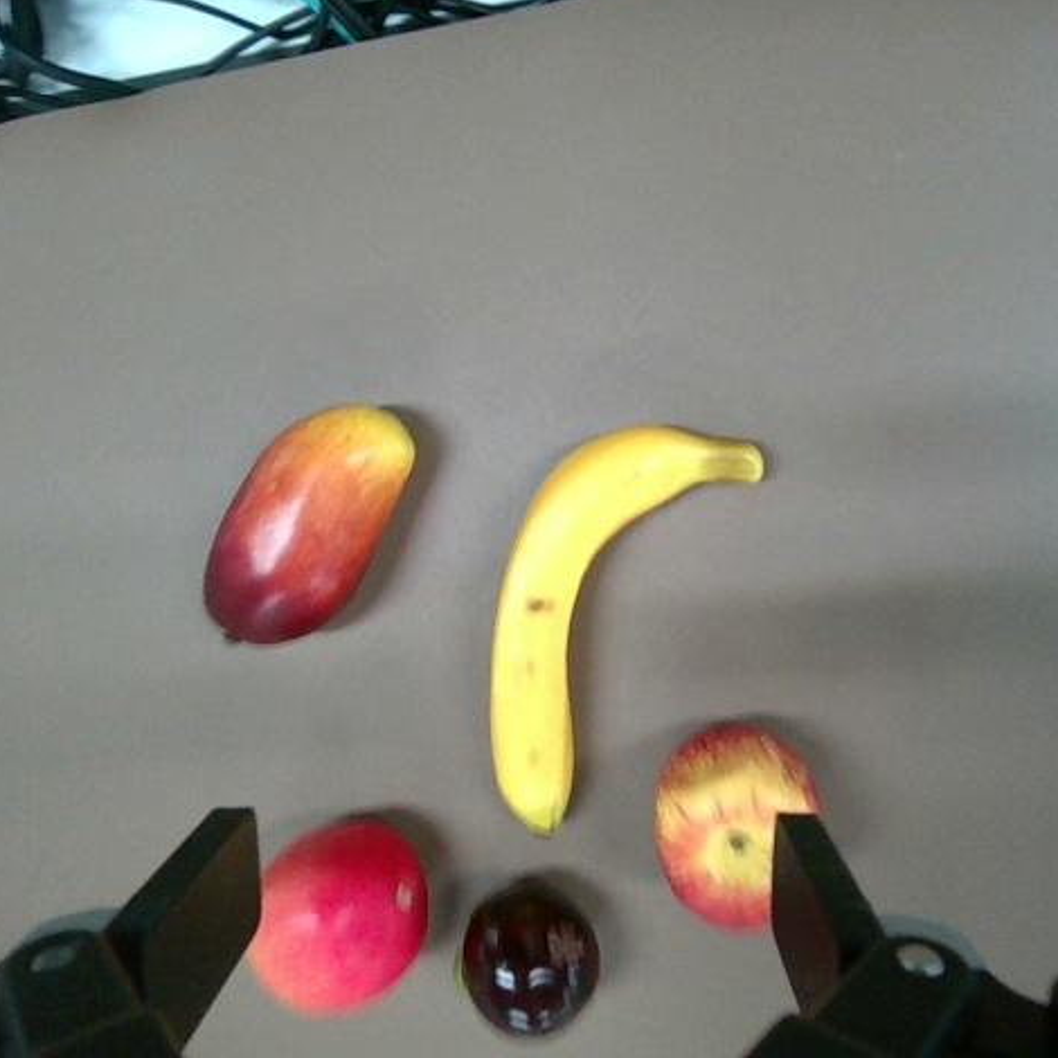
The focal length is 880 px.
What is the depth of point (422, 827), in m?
0.417
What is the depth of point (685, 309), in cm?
38.0
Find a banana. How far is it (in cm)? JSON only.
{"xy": [563, 608], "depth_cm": 35.9}
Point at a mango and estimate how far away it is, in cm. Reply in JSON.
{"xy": [307, 523], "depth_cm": 35.9}
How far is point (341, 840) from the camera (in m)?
0.380
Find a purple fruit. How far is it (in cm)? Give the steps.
Pixel: (530, 957)
Edges: (476, 909), (578, 1011)
Size in pixels = sqrt((578 - 476)^2 + (1011 - 909)^2) = 144 px
Physical size: about 5.9 cm
Depth = focal length * physical size / size in pixels = 880 * 5.9 / 144 = 36.1 cm
